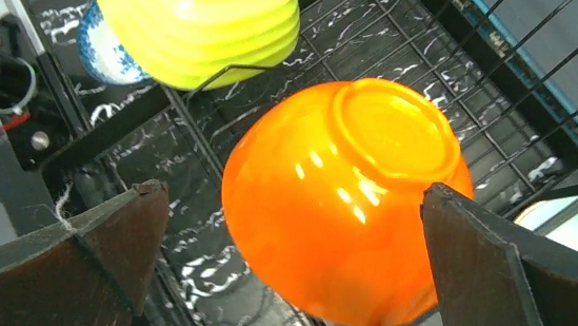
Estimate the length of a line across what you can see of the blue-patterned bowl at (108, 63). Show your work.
Real span ≈ 8.1 cm
Opposite edges: (80, 21), (126, 84)
Apparent span = √((126 - 80)² + (84 - 21)²) = 78 px
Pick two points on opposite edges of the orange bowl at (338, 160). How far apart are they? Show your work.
Real span ≈ 9.6 cm
Opposite edges: (304, 310), (383, 80)
Apparent span = √((383 - 304)² + (310 - 80)²) = 243 px
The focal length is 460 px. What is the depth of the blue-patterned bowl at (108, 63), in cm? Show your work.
Depth = focal length · real span / apparent span = 460 · 8.1 / 78 = 47.8 cm
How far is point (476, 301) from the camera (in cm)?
10.2
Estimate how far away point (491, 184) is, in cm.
43.4
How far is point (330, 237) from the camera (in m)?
0.162
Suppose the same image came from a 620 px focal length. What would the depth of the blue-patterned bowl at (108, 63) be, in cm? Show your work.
Depth = focal length · real span / apparent span = 620 · 8.1 / 78 = 64.4 cm
